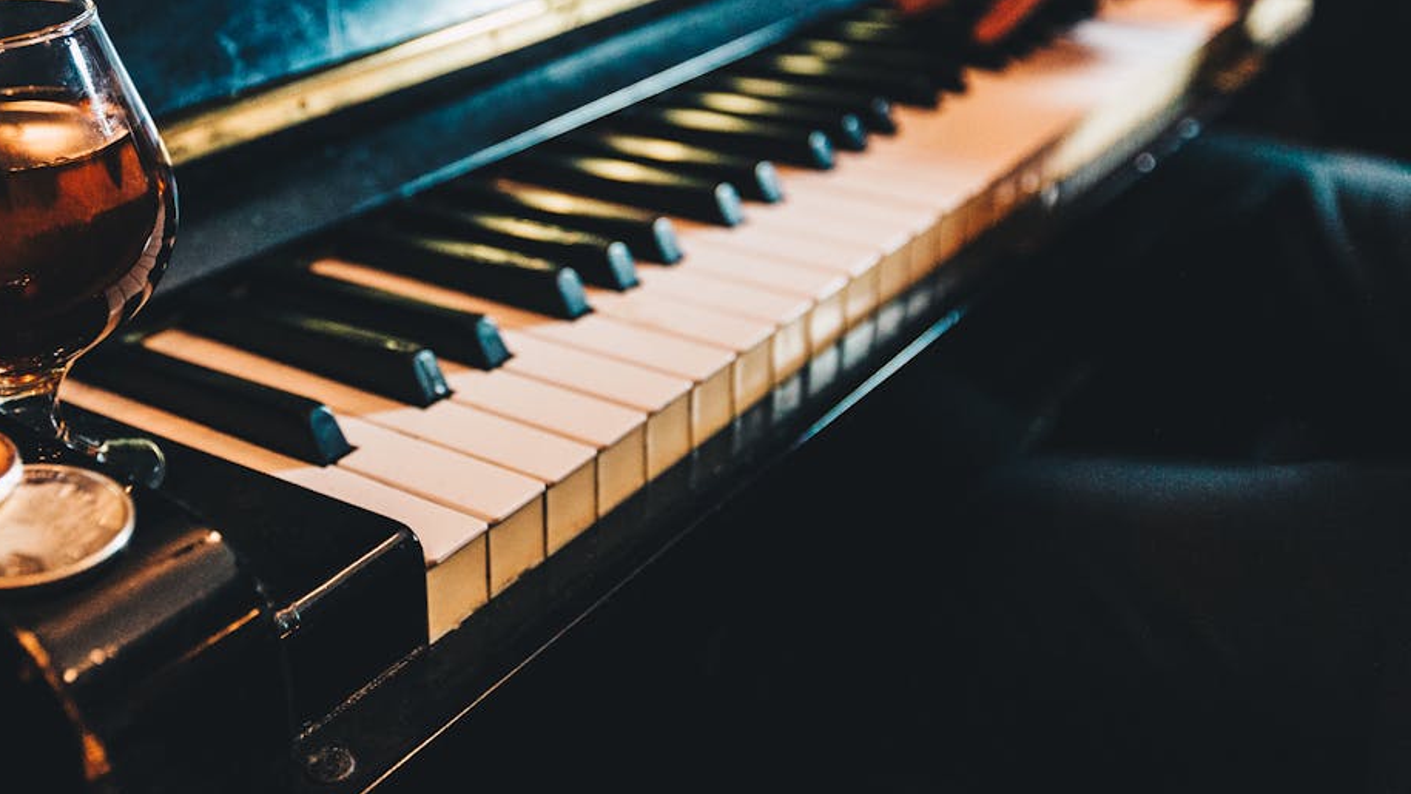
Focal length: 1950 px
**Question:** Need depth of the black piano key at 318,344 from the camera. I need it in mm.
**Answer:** It's 571 mm away.

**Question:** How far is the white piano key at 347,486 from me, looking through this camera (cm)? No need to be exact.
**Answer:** 51 cm from the camera.

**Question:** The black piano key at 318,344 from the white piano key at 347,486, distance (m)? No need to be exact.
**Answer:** The distance is about 0.07 m.

